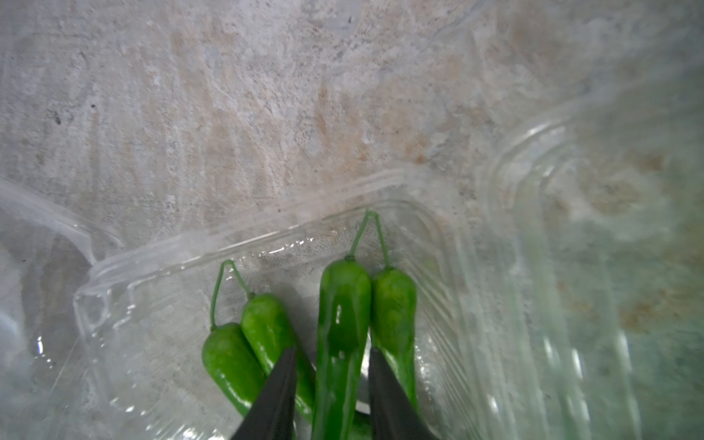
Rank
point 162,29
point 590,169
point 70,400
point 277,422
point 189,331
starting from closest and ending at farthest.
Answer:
point 277,422 → point 590,169 → point 162,29 → point 189,331 → point 70,400

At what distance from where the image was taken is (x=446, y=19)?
0.111m

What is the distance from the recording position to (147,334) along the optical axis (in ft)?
0.510

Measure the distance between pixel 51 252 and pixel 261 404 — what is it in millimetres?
192

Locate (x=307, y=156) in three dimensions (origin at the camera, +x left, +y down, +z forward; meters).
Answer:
(0.016, -0.030, 0.127)

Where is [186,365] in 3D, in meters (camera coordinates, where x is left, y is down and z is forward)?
(0.095, 0.085, 0.154)

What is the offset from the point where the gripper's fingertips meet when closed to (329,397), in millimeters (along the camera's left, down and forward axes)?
(5, 18, 8)

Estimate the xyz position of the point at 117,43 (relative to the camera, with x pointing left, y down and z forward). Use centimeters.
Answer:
(12.1, -9.0, 13.5)

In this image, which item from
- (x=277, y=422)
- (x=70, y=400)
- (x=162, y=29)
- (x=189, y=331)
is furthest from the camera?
(x=70, y=400)

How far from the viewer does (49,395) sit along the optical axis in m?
0.174

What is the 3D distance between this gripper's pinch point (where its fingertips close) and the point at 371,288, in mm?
31

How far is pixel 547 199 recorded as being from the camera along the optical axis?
4.47 inches

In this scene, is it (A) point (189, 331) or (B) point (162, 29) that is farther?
(A) point (189, 331)

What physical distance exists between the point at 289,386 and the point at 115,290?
14.8 cm

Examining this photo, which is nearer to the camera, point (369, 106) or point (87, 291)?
point (369, 106)

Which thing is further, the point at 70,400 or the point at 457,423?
the point at 70,400

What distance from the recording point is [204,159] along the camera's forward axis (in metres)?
0.136

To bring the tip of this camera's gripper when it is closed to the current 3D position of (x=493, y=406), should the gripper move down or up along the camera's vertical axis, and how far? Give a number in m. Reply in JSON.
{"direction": "down", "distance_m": 0.040}

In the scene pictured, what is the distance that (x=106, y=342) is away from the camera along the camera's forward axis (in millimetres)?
161

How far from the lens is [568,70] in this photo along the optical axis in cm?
10.6

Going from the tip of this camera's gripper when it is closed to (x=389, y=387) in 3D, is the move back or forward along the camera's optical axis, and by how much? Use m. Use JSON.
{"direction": "back", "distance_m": 0.022}

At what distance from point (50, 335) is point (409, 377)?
235 mm

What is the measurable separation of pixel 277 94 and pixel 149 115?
75mm

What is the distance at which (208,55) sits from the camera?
0.421 ft

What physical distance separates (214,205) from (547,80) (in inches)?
6.73

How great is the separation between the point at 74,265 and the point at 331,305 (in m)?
0.174

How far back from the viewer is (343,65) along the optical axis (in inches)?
4.70
